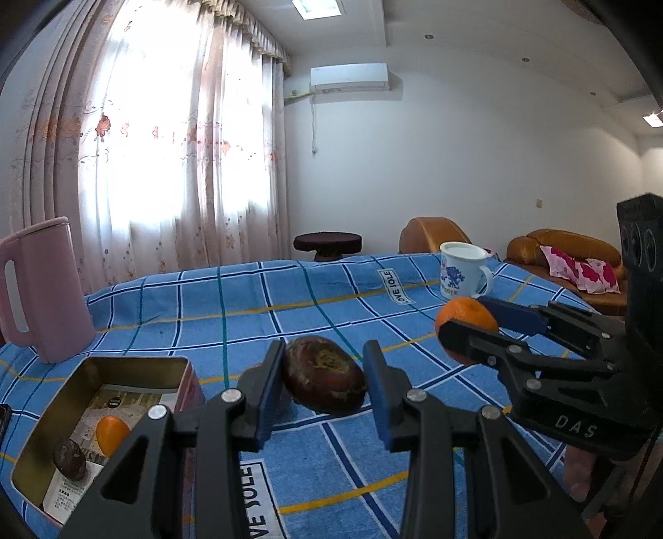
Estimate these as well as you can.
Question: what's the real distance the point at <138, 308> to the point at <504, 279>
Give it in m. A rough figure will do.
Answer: 0.71 m

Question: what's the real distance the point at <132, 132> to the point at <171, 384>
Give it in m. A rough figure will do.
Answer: 1.21 m

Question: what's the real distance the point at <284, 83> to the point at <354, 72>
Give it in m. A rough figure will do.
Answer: 0.80 m

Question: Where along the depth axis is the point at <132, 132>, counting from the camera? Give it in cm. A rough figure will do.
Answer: 76 cm

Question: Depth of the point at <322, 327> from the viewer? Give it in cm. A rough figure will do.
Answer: 36 cm

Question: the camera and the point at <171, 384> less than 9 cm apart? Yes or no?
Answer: no

